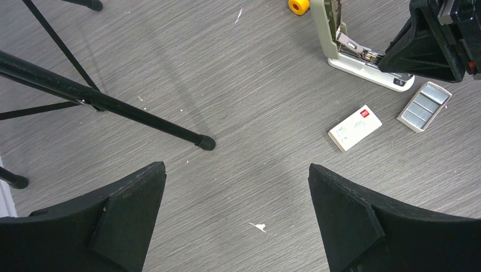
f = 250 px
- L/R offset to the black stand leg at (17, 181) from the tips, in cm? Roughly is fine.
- 31 centimetres left.
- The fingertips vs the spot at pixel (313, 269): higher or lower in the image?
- Higher.
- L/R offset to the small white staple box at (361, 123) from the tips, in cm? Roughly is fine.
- 15 centimetres right.
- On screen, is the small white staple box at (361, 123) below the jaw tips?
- No.
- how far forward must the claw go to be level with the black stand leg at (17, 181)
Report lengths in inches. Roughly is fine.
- 4 inches.
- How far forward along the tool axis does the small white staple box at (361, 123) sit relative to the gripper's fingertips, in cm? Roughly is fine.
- 12 centimetres.
